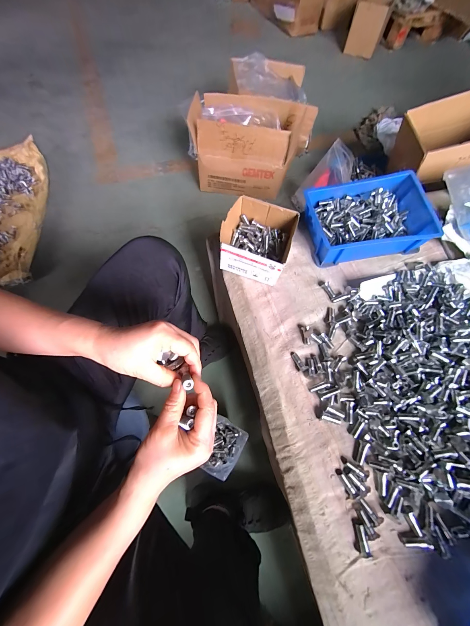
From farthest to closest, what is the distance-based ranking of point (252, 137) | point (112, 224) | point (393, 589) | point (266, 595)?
point (112, 224)
point (252, 137)
point (266, 595)
point (393, 589)

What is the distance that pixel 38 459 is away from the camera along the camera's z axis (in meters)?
0.207

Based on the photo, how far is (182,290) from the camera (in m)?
0.452

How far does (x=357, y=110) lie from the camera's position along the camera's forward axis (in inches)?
62.43

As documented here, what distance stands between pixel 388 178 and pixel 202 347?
0.617m

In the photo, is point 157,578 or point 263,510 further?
point 263,510

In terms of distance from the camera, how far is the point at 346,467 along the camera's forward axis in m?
0.381

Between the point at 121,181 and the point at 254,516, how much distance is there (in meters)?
1.364

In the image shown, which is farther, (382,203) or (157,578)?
(382,203)

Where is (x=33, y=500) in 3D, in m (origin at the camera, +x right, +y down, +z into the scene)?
(-0.166, 0.155, 0.195)

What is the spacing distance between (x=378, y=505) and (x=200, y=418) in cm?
34.7

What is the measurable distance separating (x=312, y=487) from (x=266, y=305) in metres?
0.320

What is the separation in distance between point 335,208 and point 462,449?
510 mm

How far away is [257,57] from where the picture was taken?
1.024m

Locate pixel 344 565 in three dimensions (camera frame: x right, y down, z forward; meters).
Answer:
(0.154, 0.357, 0.335)

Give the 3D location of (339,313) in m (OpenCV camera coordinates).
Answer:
(0.222, 0.000, 0.504)

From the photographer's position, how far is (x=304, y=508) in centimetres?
36.7

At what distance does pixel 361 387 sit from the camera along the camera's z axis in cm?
43.0

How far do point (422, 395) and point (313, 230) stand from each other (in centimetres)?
39.1

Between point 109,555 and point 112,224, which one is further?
point 112,224

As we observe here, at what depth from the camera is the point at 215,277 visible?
65.2cm

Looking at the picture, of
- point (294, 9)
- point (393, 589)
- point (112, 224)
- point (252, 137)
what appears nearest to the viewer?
point (393, 589)

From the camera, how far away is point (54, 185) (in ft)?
3.597
